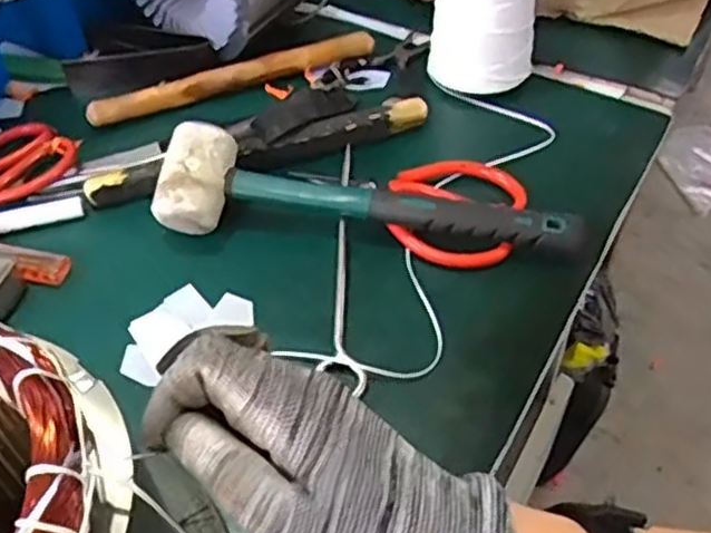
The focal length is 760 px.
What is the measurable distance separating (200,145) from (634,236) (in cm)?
117.1

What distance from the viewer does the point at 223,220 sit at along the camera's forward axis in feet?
1.755

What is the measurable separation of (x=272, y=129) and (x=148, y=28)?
0.189 meters

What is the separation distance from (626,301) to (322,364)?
1048 millimetres

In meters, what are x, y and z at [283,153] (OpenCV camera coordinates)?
(-0.055, -0.086, 0.580)

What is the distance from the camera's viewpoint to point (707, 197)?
5.213ft

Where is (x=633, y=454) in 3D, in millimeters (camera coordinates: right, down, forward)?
(436, 295, 1215)

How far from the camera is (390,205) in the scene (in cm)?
51.5

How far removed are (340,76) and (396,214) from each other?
6.95 inches

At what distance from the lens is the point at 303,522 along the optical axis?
252 mm

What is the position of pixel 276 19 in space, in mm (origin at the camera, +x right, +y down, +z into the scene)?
(-74, -231, 716)

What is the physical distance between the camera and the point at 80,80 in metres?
0.650

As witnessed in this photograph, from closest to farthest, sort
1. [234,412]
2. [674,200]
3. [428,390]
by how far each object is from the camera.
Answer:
[234,412] < [428,390] < [674,200]

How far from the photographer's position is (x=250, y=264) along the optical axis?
0.522m

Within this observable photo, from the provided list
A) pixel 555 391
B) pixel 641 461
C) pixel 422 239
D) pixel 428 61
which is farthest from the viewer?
pixel 641 461

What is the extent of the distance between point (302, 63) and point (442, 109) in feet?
0.407

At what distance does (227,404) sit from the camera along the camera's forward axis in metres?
0.262

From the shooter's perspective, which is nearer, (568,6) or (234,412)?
(234,412)

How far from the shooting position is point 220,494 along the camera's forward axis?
257mm

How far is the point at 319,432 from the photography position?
0.258m

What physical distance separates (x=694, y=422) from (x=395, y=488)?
1139mm

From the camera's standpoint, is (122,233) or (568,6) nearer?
(122,233)

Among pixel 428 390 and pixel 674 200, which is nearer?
pixel 428 390
